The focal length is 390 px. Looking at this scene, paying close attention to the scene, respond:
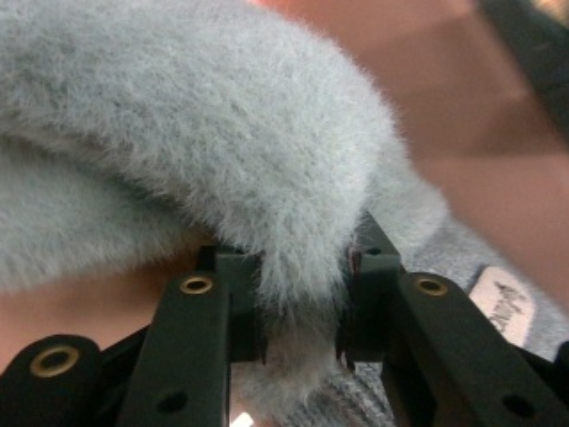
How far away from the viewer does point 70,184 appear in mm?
103

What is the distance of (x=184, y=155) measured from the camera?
81 mm

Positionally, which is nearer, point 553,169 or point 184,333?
point 184,333

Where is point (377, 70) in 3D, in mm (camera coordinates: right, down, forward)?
(47, -73, 201)

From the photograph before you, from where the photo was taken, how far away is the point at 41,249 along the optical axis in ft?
0.338

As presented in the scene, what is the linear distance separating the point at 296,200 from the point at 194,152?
0.024 meters

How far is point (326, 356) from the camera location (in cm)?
8.8

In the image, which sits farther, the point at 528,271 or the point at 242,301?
the point at 528,271

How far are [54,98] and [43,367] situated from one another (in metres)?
0.053

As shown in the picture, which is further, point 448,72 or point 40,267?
point 448,72

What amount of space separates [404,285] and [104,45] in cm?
7.6

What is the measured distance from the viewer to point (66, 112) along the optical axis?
77mm

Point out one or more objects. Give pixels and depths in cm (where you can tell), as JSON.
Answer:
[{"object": "small pale label", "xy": [511, 308]}, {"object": "grey fuzzy garment", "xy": [144, 152], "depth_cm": 8.0}]

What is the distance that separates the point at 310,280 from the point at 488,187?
6.41 inches

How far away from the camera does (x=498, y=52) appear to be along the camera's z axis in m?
0.240

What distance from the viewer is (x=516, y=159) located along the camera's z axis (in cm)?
22.1

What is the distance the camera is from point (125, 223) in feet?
0.357

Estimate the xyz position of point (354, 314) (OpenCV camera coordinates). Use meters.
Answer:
(0.014, 0.020, 0.079)
